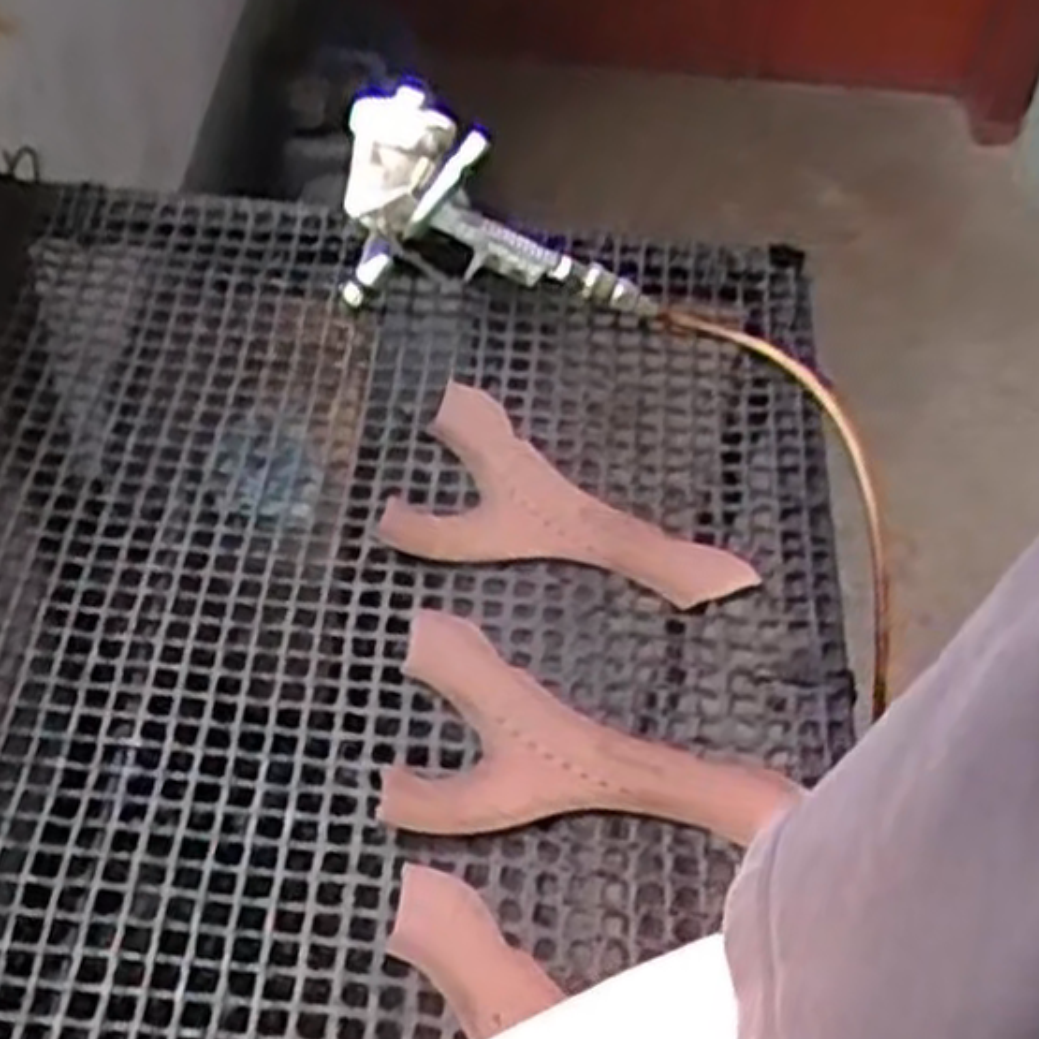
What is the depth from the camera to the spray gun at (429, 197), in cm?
91.4
